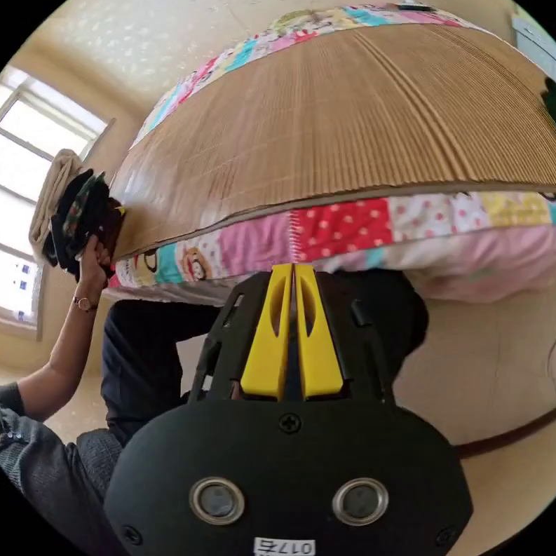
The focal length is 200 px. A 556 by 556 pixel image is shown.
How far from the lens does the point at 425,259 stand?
17.5 centimetres

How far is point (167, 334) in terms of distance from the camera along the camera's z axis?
53.9 centimetres

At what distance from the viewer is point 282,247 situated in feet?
0.815

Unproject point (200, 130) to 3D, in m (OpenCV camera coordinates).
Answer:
(-0.223, -0.412, 0.442)

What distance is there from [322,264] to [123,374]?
555mm

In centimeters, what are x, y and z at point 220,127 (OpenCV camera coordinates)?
(-14.5, -36.4, 38.9)

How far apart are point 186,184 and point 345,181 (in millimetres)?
339

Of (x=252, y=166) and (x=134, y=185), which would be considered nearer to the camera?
(x=252, y=166)

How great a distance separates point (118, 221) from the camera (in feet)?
1.807

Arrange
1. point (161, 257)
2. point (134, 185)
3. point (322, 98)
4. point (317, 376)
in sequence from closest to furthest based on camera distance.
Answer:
point (317, 376), point (322, 98), point (161, 257), point (134, 185)

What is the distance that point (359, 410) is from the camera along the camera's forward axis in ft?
0.156

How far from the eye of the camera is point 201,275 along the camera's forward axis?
315 millimetres

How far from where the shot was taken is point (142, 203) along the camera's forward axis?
1.648 feet

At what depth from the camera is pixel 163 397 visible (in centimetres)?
40.1

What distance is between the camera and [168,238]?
13.95 inches

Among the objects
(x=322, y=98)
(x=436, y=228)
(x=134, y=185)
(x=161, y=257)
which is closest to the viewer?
(x=436, y=228)

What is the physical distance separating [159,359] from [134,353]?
0.241 ft

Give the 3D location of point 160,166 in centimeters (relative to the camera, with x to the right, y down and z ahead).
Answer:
(-38.1, -35.3, 51.2)

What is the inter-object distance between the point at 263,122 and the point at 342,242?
0.977 feet

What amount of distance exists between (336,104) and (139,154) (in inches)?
42.02

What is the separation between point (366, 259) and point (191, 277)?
0.278 metres

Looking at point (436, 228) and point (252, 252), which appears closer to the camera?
point (436, 228)

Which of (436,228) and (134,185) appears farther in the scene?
(134,185)
